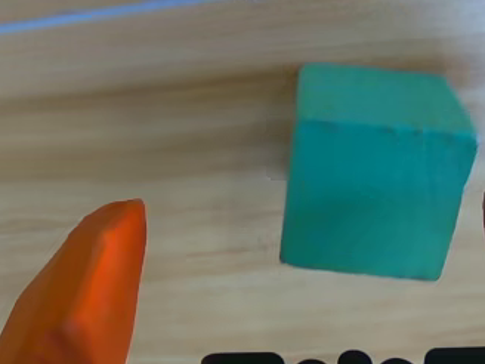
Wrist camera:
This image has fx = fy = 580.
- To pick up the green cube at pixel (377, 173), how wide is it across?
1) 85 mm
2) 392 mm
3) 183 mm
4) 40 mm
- 4
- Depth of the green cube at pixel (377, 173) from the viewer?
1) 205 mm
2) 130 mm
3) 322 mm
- 2
